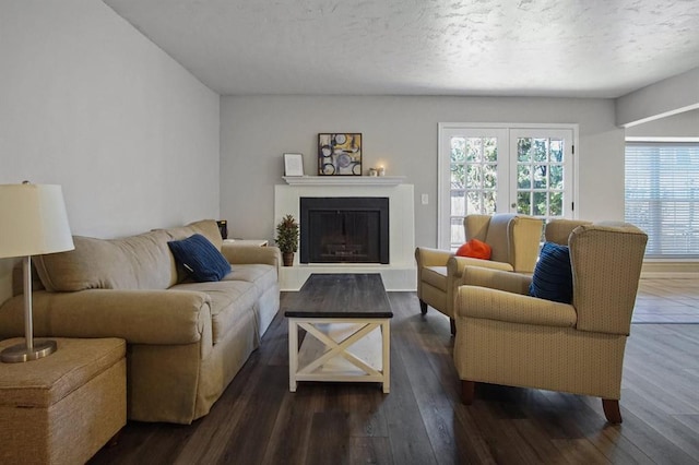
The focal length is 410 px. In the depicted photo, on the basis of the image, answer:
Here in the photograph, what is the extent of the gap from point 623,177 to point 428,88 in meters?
2.96

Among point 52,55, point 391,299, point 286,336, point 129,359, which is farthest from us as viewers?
point 391,299

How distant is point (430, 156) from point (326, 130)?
1.42 meters

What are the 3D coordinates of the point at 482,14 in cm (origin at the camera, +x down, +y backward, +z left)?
(-163, -305, -99)

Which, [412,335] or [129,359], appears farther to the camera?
[412,335]

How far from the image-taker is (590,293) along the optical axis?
6.54 feet

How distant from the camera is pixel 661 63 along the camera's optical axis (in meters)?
4.14

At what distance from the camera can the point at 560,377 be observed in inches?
81.9

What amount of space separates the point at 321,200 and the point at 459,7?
2874 millimetres

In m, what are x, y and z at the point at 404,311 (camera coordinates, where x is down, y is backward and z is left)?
(0.82, -4.23, -0.57)

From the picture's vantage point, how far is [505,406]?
223cm

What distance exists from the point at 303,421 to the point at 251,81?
12.9ft

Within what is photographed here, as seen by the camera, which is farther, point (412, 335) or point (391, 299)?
point (391, 299)

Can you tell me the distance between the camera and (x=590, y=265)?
1.98m

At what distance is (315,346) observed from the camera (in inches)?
117

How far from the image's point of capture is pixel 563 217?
547 centimetres

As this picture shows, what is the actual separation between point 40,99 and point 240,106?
10.5ft

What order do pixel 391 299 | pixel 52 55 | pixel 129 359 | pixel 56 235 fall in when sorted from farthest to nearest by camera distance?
pixel 391 299
pixel 52 55
pixel 129 359
pixel 56 235

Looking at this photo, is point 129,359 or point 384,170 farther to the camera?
point 384,170

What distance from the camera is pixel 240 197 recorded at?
5.38m

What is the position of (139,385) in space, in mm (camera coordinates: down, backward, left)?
(747, -1988, 1023)

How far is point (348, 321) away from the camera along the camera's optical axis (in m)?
2.33

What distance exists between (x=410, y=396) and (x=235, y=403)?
0.97m
